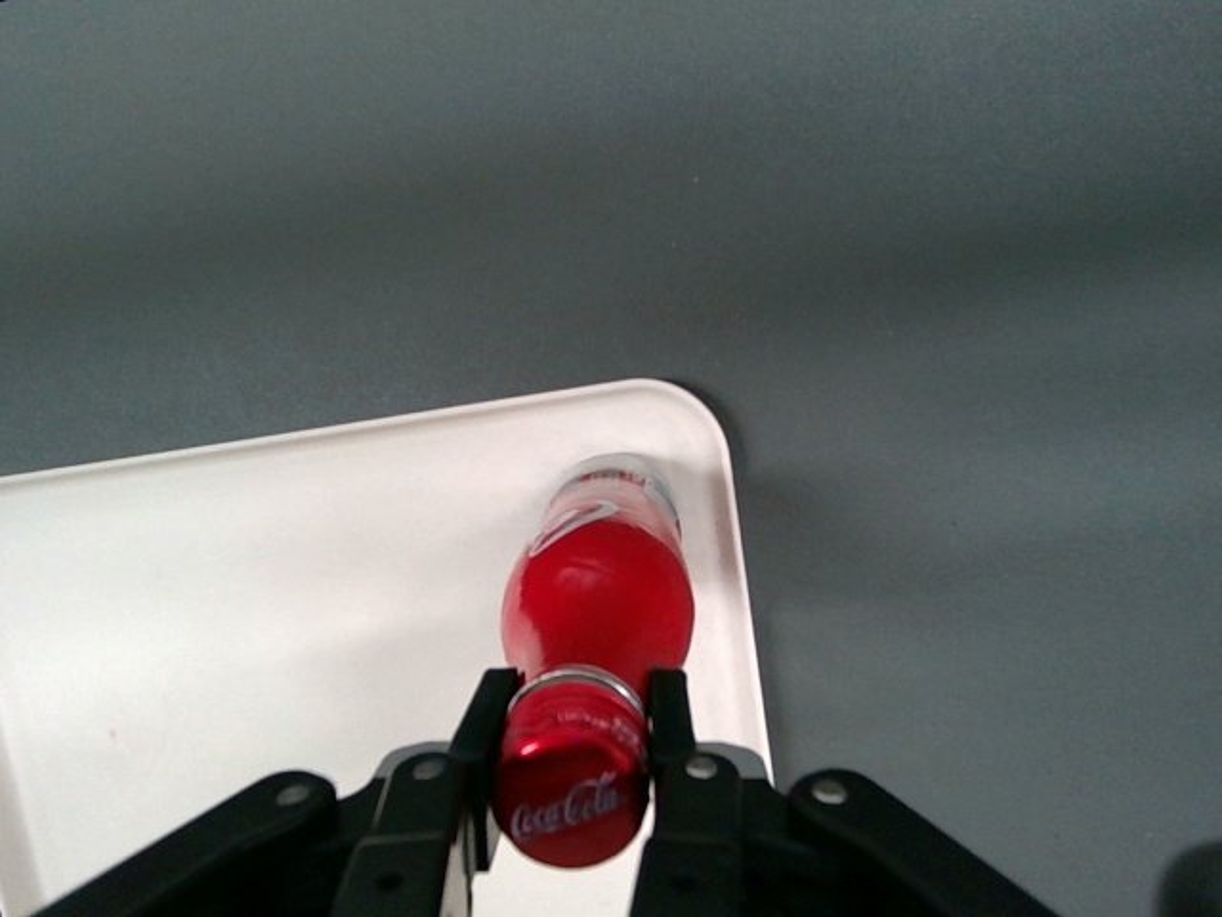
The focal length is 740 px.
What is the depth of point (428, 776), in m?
0.108
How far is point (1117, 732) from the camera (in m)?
0.290
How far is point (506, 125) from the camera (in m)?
0.292
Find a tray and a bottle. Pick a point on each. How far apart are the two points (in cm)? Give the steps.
Tray: at (235, 612), depth ≈ 33.0 cm
Bottle: at (596, 612), depth ≈ 16.1 cm
Gap in the image plane ≈ 17.2 cm
Depth gap = 33.0 - 16.1 = 16.9 cm
Total distance = √(gap in the image plane² + depth gap²) = √(17.2² + 16.9²) = 24.1 cm
